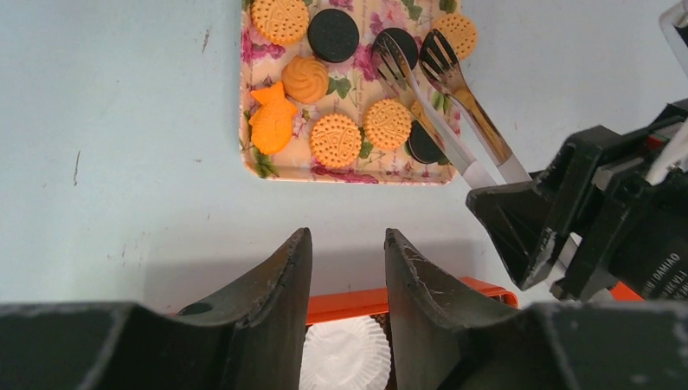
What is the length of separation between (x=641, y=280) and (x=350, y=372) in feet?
0.821

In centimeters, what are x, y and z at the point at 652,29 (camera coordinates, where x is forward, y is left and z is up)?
(50.0, -42.6, 22.8)

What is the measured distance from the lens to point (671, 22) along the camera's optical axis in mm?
133

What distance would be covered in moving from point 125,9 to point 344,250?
0.264 metres

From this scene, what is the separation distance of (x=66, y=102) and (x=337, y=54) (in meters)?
0.213

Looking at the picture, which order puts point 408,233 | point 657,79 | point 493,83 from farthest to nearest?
point 657,79 → point 493,83 → point 408,233

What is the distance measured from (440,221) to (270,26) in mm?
244

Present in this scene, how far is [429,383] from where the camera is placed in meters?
0.064

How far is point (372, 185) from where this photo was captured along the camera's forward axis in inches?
14.01

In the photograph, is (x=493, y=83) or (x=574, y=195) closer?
(x=574, y=195)

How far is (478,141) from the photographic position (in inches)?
15.67

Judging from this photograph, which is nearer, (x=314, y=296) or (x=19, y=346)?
(x=19, y=346)

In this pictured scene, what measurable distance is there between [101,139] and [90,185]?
0.035 metres

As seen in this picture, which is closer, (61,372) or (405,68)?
(61,372)

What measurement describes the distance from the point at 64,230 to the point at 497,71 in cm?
43.1

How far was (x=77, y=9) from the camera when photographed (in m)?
0.277

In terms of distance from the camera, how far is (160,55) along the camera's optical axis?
29.6cm

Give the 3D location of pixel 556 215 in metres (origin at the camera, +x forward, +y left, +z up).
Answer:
(0.177, -0.103, -0.010)

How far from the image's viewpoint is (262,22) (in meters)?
0.308

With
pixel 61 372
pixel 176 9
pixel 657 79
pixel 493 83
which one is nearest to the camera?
pixel 61 372

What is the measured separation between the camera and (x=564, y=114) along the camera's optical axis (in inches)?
17.43

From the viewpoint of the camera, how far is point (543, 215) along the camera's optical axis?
0.202m

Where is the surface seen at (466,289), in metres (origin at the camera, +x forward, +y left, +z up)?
(0.086, -0.028, -0.022)
